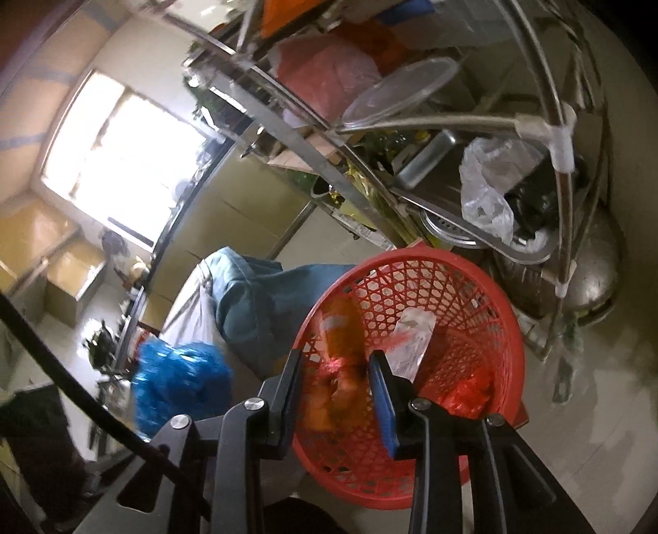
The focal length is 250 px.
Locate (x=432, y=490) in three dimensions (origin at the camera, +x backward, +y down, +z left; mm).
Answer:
(-41, 46, -23)

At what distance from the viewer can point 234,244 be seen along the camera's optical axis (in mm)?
1620

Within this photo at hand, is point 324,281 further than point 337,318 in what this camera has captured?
Yes

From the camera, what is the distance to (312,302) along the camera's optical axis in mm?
433

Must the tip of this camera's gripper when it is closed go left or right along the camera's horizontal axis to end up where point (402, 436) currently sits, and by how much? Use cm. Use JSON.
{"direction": "right", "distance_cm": 2.0}

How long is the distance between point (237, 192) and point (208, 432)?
1648mm

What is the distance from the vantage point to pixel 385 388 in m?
0.086

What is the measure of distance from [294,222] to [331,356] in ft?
5.566

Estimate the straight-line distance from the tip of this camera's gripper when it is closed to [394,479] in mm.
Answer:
148

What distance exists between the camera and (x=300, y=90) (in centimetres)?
35.1

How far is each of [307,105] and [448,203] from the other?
0.254 m

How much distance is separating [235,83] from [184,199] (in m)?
1.519

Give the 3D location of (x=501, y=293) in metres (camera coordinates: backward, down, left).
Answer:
(-0.157, 0.003, -0.124)

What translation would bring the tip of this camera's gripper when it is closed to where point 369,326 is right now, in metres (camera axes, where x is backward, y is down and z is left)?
(-0.189, 0.011, -0.045)

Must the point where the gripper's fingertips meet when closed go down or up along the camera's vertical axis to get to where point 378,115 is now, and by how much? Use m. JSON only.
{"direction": "up", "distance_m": 0.222}

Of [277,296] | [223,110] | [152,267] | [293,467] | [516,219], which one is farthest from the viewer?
[152,267]

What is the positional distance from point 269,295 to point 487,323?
327 mm

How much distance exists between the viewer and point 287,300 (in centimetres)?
42.5

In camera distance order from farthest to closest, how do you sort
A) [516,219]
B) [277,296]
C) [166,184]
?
[166,184]
[277,296]
[516,219]

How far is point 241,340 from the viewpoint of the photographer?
330 millimetres

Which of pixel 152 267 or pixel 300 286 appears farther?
pixel 152 267

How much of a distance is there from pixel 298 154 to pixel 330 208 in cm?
77.4

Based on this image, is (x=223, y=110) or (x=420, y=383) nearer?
(x=420, y=383)

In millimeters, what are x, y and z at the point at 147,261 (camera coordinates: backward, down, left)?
(-1862, -257, 1700)

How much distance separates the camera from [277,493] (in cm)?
25.2

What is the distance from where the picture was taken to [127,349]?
3.358 ft

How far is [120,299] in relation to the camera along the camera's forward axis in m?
1.758
